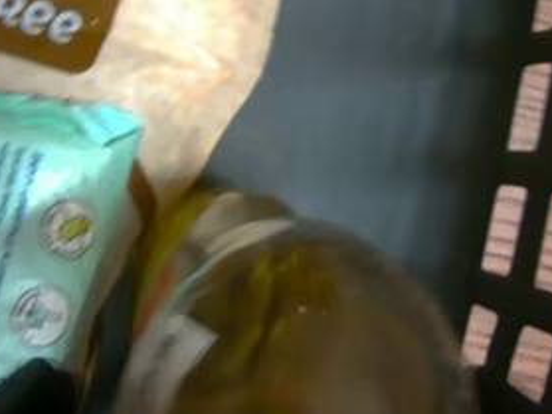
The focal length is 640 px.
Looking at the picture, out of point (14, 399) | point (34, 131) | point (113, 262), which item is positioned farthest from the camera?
point (113, 262)

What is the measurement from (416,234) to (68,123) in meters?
0.115

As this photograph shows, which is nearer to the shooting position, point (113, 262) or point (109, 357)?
point (113, 262)

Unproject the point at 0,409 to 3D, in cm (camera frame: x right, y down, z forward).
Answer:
(-3.2, 2.4, 7.6)

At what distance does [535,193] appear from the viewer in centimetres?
17.7

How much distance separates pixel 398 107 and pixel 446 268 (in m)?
0.052

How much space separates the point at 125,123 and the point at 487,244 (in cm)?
11.1

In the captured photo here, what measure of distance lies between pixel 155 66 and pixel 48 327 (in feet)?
0.238

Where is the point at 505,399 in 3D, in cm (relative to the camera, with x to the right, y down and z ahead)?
(2.8, 2.4, 8.2)

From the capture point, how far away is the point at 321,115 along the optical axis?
0.650 ft

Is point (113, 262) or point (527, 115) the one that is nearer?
point (113, 262)

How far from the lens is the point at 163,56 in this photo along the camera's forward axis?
16.9cm

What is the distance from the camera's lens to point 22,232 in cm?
13.2

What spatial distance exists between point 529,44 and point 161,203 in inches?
4.61

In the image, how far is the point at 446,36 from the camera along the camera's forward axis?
200 mm

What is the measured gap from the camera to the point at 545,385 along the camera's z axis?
0.161 meters

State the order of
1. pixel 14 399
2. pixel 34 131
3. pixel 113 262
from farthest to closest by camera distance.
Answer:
pixel 113 262 → pixel 34 131 → pixel 14 399

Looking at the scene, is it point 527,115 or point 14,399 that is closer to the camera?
point 14,399

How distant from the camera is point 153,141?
17.0 cm

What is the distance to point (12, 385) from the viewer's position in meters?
0.082

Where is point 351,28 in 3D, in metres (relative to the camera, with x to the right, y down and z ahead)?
(0.023, -0.055, 0.196)

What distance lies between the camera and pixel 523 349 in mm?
170

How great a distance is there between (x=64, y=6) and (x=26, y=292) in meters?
0.074
